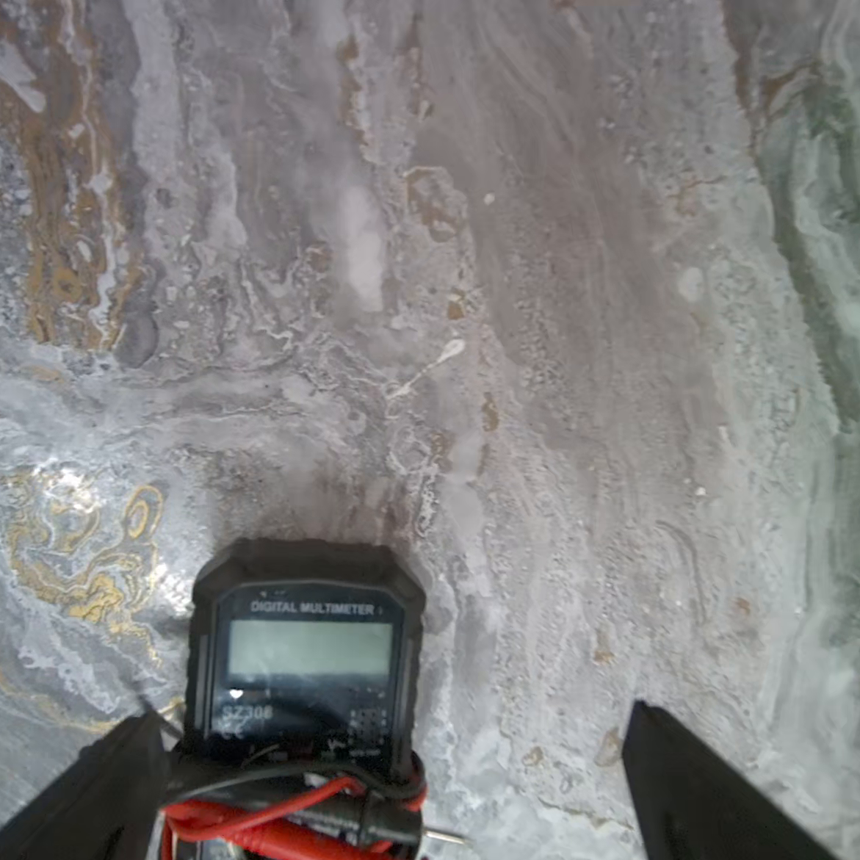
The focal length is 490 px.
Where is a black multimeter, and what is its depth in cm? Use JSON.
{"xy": [305, 619], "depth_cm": 13.6}
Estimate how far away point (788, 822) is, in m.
0.07
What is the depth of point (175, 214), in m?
0.14
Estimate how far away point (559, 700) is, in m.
0.19
